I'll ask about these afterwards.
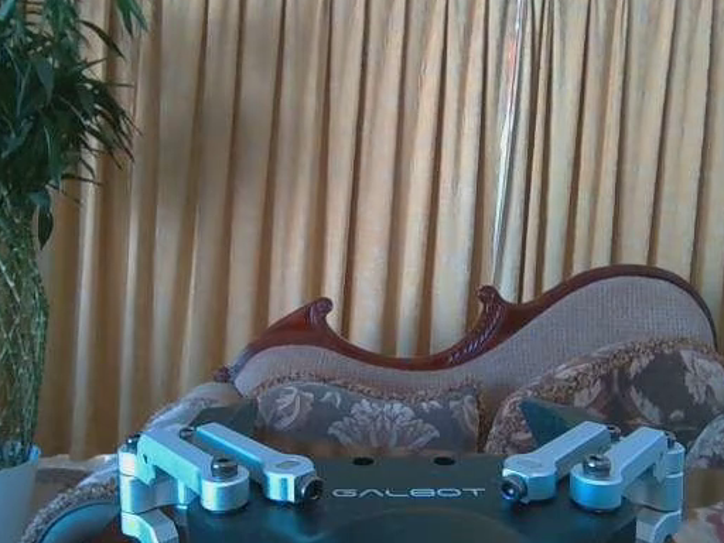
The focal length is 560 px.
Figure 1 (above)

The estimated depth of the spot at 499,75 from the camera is 2.39 meters.
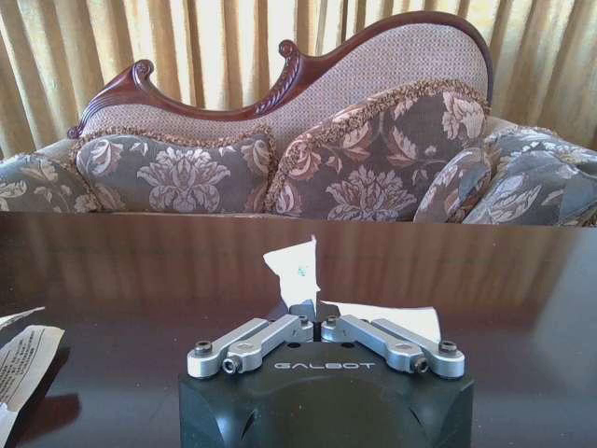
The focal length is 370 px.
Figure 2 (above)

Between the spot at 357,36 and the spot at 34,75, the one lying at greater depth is the spot at 34,75.
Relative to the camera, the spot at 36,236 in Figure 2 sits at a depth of 0.34 meters.
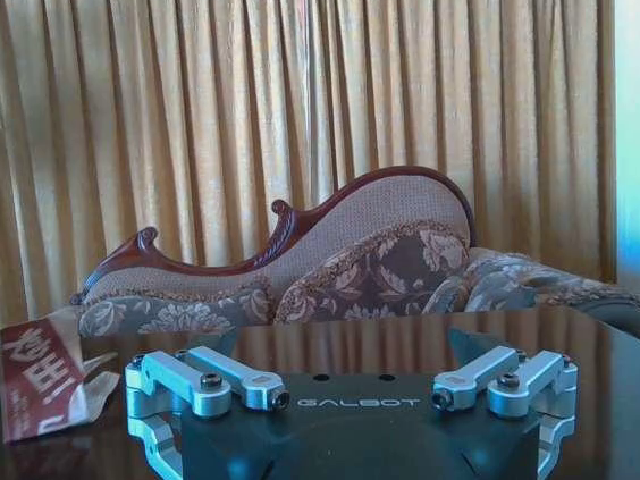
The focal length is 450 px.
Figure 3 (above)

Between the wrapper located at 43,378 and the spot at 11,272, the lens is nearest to the wrapper located at 43,378.
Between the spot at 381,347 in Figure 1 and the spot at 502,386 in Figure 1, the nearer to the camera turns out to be the spot at 502,386 in Figure 1.
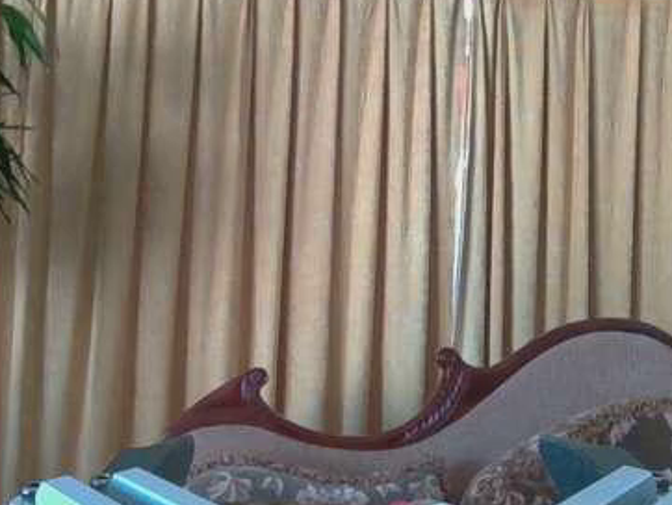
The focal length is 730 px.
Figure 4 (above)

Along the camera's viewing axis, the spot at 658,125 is 2.87 meters out.
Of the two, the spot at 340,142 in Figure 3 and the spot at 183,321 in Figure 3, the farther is the spot at 340,142 in Figure 3.
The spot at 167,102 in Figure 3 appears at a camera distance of 2.31 meters.
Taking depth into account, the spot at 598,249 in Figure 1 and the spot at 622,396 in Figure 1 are 1.01 meters apart.
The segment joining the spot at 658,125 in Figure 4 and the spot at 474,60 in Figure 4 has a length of 0.77 meters.
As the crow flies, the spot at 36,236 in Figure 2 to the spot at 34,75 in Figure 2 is 2.08 meters.
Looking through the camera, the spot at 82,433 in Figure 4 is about 2.58 meters away.
